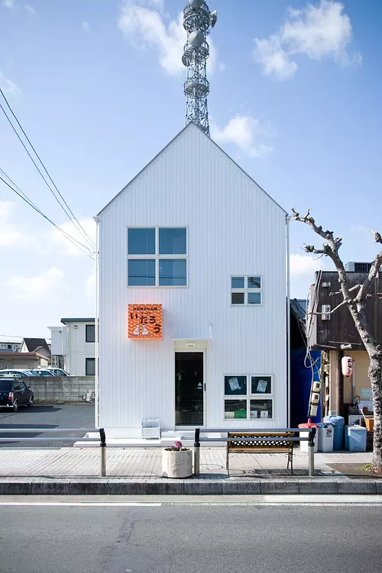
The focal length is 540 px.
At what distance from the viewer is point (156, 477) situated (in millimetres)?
10078

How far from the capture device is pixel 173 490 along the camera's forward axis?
31.4 feet

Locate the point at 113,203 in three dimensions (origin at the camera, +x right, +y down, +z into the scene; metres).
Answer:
(-2.12, -2.28, 14.73)

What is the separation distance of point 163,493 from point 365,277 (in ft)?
27.6

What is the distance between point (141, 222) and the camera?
48.2 ft

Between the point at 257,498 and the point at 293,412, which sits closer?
the point at 257,498

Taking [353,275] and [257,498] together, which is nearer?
[257,498]

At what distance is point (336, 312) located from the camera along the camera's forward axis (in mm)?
14297

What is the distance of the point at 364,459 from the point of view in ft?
39.2

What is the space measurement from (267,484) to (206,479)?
1.12 m

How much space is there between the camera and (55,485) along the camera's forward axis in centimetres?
957

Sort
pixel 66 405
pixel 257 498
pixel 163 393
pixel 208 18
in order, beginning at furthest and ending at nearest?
pixel 208 18 > pixel 66 405 > pixel 163 393 > pixel 257 498

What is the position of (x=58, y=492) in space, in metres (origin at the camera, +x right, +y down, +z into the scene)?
(-2.35, 3.66, 9.56)

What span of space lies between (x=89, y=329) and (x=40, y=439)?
2794 cm

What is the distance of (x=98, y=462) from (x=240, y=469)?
3.12 m

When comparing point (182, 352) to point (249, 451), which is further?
point (182, 352)

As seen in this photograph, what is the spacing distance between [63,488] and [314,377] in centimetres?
875

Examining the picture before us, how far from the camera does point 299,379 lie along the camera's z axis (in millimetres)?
16516

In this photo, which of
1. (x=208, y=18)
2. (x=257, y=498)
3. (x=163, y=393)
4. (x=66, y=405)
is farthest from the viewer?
(x=208, y=18)

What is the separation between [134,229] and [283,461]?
7125mm

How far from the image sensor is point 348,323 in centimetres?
1422

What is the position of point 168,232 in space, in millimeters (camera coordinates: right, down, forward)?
(-617, -1485, 14742)

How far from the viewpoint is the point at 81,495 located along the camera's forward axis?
9516 millimetres
